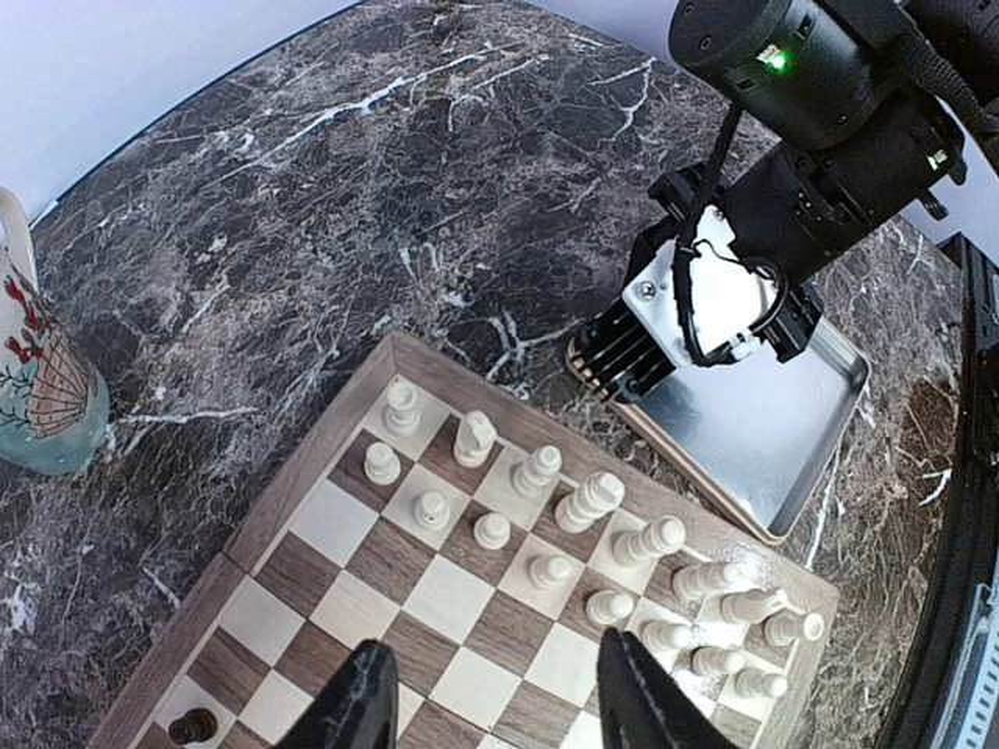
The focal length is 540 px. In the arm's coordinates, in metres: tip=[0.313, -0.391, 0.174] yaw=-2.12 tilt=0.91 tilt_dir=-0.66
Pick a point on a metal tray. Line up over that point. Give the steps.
Metal tray: at (751, 429)
Spot straight below the gripper: (456, 646)
Gap right in the picture ≈ 0.178 m
Gap up in the picture ≈ 0.113 m
Picture right, in the arm's axes = (cos(yaw), sin(yaw)) = (cos(-2.12), sin(-2.12)) = (-0.522, -0.853)
Picture up, in the arm's axes = (-sin(yaw), cos(yaw)) = (0.853, -0.522)
Move = gap right * picture right + gap up * picture up = 0.178 * (-0.522, -0.853) + 0.113 * (0.853, -0.522) = (0.003, -0.211) m
Target = tip + move = (0.313, -0.391) + (0.003, -0.211) = (0.316, -0.602) m
Length of the move = sqrt(0.003^2 + (-0.211)^2) = 0.211 m
Already lined up (within 0.02 m)? 0.211 >= 0.02, so no
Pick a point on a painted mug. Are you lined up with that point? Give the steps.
Painted mug: at (53, 394)
Spot straight below the gripper: (456, 646)
Gap right in the picture ≈ -0.200 m
Gap up in the picture ≈ 0.093 m
Picture right, in the arm's axes = (cos(yaw), sin(yaw)) = (cos(-2.12), sin(-2.12)) = (-0.522, -0.853)
Picture up, in the arm's axes = (-sin(yaw), cos(yaw)) = (0.853, -0.522)
Move = gap right * picture right + gap up * picture up = -0.200 * (-0.522, -0.853) + 0.093 * (0.853, -0.522) = (0.184, 0.122) m
Target = tip + move = (0.313, -0.391) + (0.184, 0.122) = (0.497, -0.269) m
Length of the move = sqrt(0.184^2 + 0.122^2) = 0.221 m
Lined up (within 0.02 m)? 0.221 >= 0.02, so no
